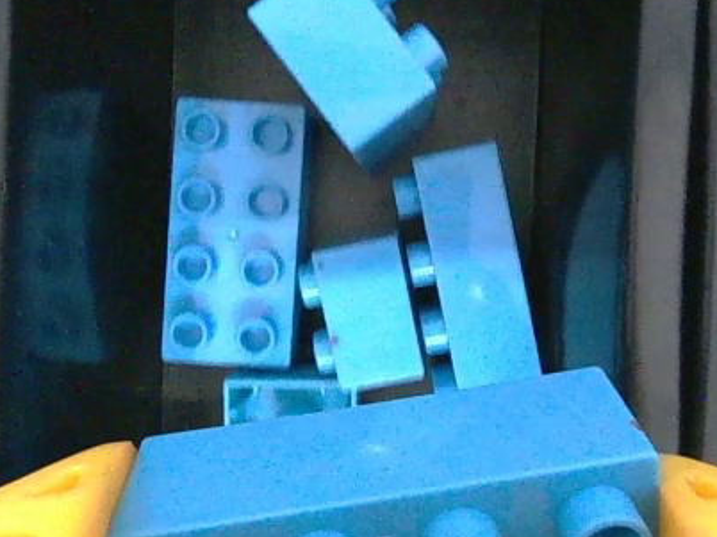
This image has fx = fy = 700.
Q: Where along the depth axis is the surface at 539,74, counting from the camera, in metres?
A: ~0.18 metres.
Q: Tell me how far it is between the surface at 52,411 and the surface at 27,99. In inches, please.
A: ~2 inches.
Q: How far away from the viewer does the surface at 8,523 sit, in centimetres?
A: ~7 centimetres.
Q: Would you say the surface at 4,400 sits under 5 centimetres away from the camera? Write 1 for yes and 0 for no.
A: 0
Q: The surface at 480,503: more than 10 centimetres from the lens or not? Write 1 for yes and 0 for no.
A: 0
